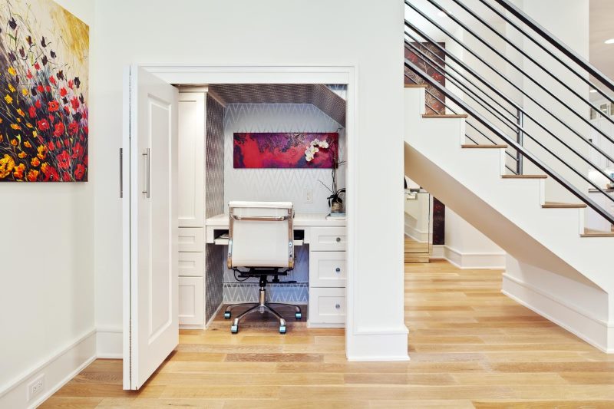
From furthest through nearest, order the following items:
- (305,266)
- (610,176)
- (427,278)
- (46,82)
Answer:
(427,278) → (305,266) → (610,176) → (46,82)

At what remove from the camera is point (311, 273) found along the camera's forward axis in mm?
3402

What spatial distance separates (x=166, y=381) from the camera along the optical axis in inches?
96.5

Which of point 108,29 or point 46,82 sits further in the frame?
point 108,29

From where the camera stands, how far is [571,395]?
2279 millimetres

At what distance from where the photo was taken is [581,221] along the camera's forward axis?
2852 mm

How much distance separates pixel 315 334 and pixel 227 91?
2044 mm

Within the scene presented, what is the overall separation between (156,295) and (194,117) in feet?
4.77

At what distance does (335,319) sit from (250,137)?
1.84 m

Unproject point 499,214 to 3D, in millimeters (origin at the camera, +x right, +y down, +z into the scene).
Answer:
(1292, 67, 2908)

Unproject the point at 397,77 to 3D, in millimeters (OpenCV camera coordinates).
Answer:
(574, -804, 2732)

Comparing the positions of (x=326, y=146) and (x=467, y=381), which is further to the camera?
(x=326, y=146)

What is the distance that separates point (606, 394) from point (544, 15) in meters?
3.40

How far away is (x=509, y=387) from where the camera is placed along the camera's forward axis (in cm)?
238

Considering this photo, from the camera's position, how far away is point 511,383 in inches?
95.5

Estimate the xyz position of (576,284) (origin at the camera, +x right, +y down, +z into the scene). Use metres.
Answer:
(1.98, 0.59, 3.18)

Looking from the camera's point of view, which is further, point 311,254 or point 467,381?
point 311,254

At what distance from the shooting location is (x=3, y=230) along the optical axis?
1.96 meters

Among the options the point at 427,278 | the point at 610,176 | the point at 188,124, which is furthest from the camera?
the point at 427,278

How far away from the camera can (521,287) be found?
13.2 feet

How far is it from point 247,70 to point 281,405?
1960mm

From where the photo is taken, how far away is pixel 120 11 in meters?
2.73

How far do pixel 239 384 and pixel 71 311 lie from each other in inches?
42.3
